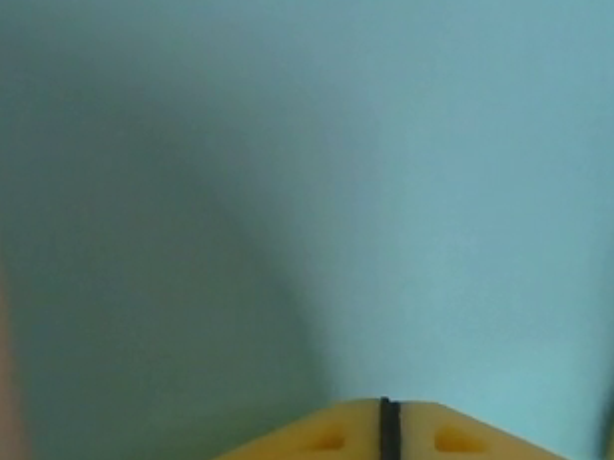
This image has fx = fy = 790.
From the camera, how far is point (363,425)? ~8.6 cm
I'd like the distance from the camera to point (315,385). ~10.4 cm
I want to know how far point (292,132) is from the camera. ~9.5 cm
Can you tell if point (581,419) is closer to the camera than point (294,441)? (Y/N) N
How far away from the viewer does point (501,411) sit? ~12.1 cm
